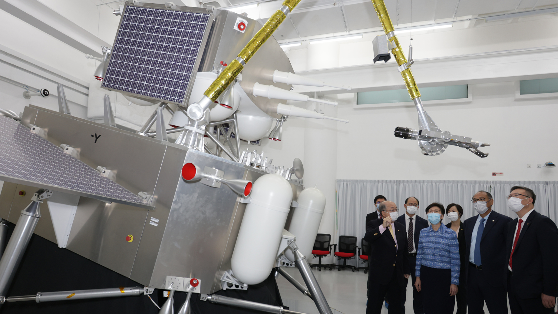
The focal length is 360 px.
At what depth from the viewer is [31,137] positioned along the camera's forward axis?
10.3ft

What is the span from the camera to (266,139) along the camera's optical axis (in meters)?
13.5

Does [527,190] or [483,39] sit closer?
[527,190]

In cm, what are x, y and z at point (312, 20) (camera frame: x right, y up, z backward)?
(79, 322, -849)

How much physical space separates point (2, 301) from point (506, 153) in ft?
39.7

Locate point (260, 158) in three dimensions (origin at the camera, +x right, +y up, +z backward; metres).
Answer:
(-0.21, -0.02, -4.08)

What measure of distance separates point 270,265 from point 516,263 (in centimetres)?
272

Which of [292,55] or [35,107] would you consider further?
[292,55]

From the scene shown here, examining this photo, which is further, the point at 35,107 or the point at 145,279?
the point at 35,107

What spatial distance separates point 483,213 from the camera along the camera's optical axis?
458 cm

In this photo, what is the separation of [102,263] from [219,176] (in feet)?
3.75

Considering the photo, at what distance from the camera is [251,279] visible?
10.1 ft

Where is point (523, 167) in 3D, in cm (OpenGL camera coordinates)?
(725, -31, -1056)

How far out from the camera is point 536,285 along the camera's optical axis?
3.64 meters

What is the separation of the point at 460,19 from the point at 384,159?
489cm

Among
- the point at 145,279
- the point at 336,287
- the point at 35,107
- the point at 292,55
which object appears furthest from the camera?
the point at 292,55

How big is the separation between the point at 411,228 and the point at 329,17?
5.07 m

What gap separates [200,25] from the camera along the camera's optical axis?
3620mm

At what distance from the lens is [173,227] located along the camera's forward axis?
8.77 ft

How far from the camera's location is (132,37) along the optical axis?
3824 millimetres

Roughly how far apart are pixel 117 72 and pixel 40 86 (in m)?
5.34

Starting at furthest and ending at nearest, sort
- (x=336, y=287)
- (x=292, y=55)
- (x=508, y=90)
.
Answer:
1. (x=292, y=55)
2. (x=508, y=90)
3. (x=336, y=287)

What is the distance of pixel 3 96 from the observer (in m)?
7.19
